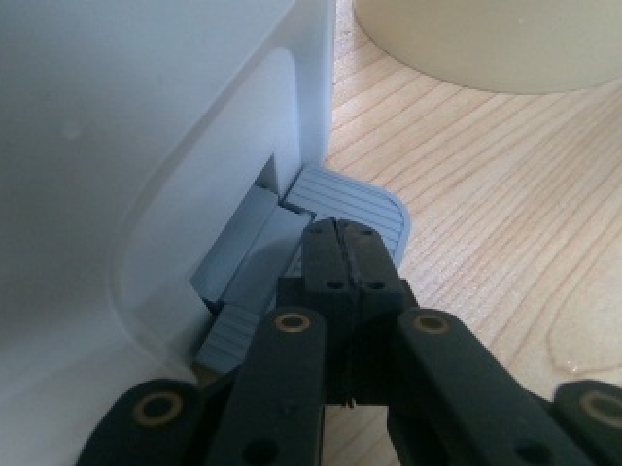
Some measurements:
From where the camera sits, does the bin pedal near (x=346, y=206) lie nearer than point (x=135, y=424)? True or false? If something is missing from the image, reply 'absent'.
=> False
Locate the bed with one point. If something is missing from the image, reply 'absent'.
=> absent
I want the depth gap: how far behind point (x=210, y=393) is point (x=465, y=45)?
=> 85 millimetres
